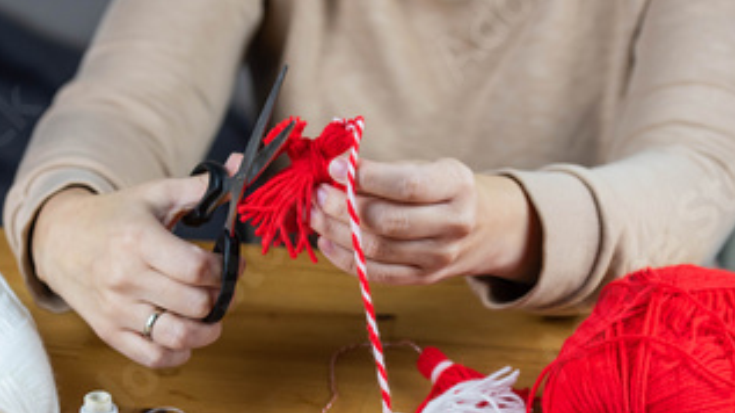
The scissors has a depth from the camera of 1007 millimeters.
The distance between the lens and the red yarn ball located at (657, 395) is 938 millimeters.
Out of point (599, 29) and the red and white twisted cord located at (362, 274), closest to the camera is the red and white twisted cord located at (362, 274).
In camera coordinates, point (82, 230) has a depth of 1088 millimeters.
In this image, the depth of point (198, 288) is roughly 1044 millimeters.
